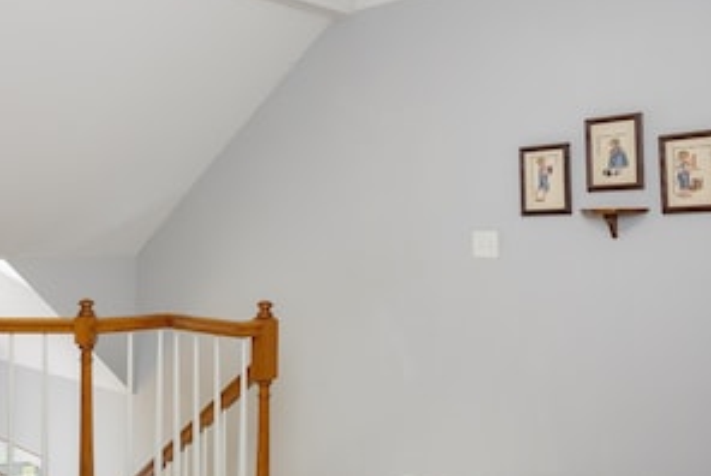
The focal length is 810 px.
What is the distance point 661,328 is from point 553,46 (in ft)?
3.77

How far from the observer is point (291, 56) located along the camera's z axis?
13.8 feet

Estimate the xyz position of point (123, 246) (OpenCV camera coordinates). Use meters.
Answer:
(-1.54, 0.06, 5.21)

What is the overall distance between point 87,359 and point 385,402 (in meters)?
1.47

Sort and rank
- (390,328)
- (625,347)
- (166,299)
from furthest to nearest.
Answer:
1. (166,299)
2. (390,328)
3. (625,347)

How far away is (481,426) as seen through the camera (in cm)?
349

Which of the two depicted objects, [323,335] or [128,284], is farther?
[128,284]

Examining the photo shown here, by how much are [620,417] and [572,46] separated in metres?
1.41

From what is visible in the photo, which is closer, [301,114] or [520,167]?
[520,167]

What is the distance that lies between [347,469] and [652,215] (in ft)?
6.15

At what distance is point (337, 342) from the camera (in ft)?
13.2

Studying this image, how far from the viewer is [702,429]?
9.78 ft

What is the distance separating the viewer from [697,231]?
299cm

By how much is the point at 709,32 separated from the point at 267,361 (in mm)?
1944

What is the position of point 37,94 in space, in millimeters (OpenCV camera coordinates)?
(-1467, -659, 3579)

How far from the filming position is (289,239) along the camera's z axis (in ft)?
14.1

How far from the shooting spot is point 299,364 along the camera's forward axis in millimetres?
4238

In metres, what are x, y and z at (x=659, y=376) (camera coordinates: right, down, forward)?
(1.07, 0.50, 3.06)

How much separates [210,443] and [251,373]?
1.60 m

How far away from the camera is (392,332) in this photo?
12.5ft

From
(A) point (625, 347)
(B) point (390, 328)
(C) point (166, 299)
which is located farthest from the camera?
(C) point (166, 299)

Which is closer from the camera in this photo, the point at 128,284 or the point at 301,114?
the point at 301,114

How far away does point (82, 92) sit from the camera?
3.71 metres
